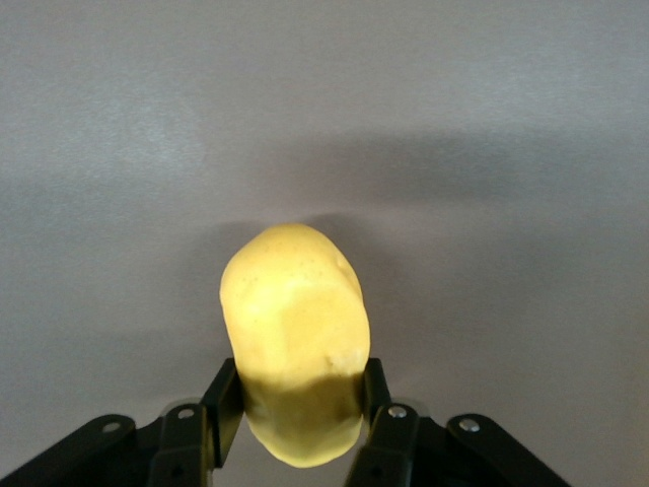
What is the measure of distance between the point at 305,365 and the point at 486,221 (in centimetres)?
11.0

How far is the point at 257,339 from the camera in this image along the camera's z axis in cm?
12.9

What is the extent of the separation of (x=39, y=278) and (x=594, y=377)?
0.280 m

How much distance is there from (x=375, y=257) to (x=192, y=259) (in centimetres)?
8.5

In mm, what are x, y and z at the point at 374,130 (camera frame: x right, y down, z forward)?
(21, -51, 172)

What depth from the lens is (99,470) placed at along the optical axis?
3.87 inches

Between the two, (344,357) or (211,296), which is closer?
(344,357)

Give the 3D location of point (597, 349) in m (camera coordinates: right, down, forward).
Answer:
(0.141, 0.053, 0.203)

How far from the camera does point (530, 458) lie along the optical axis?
9.5 cm

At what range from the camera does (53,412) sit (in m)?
0.193

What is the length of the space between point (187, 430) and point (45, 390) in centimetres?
13.1

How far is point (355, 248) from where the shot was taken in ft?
0.601

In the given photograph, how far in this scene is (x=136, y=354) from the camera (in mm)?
188

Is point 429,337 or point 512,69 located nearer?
point 512,69

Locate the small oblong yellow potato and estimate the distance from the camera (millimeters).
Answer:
(296, 341), 130 millimeters

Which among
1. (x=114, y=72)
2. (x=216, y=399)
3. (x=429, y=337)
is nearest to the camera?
(x=216, y=399)

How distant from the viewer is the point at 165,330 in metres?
0.187

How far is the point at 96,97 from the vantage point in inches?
6.38
